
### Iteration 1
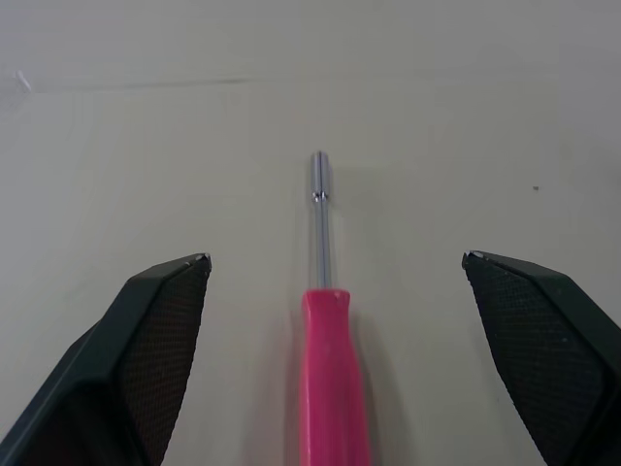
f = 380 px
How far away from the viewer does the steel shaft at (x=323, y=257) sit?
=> approx. 0.163m

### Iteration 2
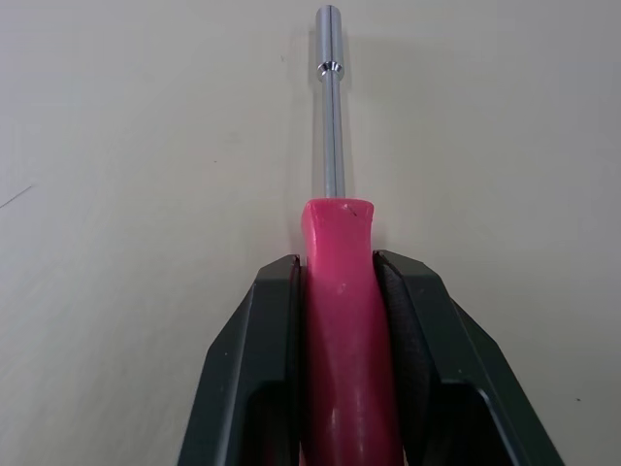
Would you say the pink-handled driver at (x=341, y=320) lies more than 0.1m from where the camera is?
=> no
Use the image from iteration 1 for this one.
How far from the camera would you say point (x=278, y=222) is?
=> approx. 0.177m
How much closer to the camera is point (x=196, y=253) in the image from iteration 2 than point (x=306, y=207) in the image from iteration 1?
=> 0.076m
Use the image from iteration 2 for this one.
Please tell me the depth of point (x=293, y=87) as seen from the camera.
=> approx. 0.137m
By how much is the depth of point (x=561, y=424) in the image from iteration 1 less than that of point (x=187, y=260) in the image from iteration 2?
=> 0.040m
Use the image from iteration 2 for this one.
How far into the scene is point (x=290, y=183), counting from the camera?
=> approx. 0.118m
